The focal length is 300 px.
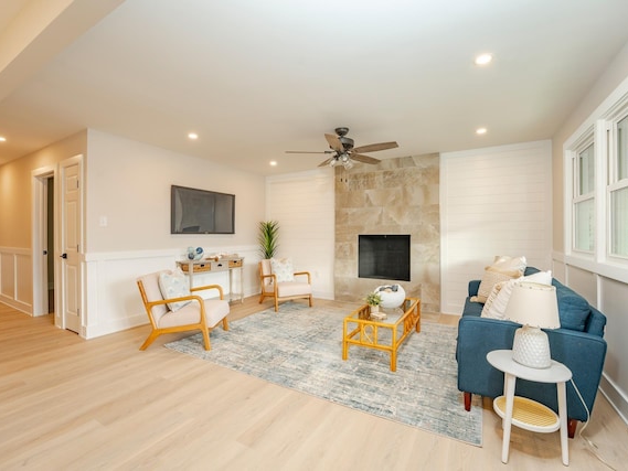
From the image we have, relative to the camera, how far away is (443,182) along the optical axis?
478cm

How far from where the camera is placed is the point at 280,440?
5.96 feet

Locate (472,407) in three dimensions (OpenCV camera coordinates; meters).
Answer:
(1.14, 1.24, 2.17)

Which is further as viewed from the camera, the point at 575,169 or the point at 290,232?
the point at 290,232

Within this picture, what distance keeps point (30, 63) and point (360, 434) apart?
3.11 metres

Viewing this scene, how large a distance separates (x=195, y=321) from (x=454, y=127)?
12.3ft

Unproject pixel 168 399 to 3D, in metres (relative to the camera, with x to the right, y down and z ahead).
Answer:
(-1.11, 1.25, 2.23)

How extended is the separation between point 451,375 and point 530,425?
991mm

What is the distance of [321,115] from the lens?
10.3ft

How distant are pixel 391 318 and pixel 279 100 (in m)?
2.65

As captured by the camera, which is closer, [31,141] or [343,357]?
[343,357]

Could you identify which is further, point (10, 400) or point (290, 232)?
point (290, 232)

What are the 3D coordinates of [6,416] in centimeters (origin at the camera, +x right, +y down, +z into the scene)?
(-212, 124, 199)

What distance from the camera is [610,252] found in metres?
2.46

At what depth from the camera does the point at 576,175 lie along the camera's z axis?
340 centimetres

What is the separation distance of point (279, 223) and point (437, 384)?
4.40m

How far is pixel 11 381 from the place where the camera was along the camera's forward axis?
2449 millimetres

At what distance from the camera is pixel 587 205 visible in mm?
3094

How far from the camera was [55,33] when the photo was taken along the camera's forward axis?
60.3 inches

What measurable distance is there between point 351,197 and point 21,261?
551cm

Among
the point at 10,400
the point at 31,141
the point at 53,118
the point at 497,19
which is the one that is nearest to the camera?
the point at 497,19

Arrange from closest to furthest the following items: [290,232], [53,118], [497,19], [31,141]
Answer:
[497,19] → [53,118] → [31,141] → [290,232]

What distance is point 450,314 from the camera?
183 inches
